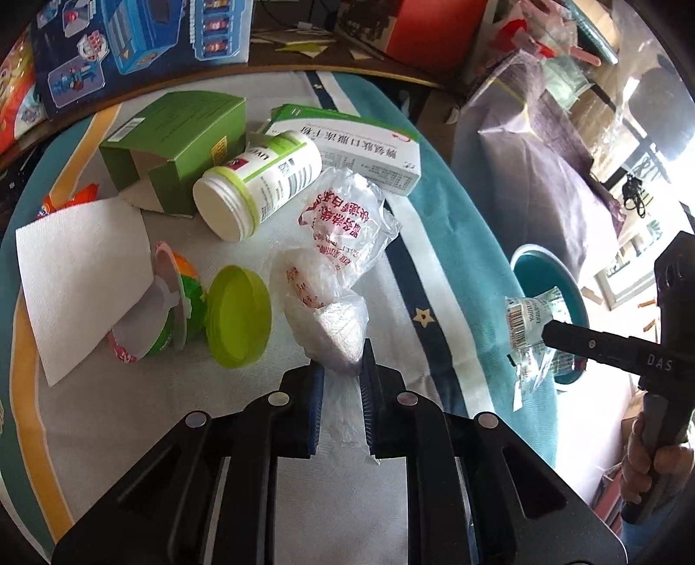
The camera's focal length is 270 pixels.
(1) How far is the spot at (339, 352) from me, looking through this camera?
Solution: Approximately 0.099 m.
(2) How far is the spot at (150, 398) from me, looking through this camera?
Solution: Approximately 0.124 m.
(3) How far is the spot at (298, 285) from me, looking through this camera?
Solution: Approximately 0.114 m.
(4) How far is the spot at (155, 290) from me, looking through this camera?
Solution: Approximately 0.127 m.
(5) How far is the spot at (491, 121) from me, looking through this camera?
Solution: Approximately 0.407 m.
